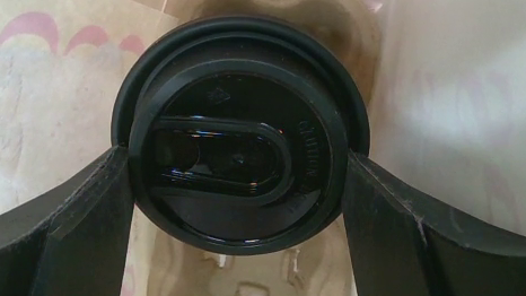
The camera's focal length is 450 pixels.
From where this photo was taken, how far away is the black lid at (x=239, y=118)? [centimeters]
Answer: 14 cm
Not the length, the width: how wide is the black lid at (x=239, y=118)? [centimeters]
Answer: 8 cm
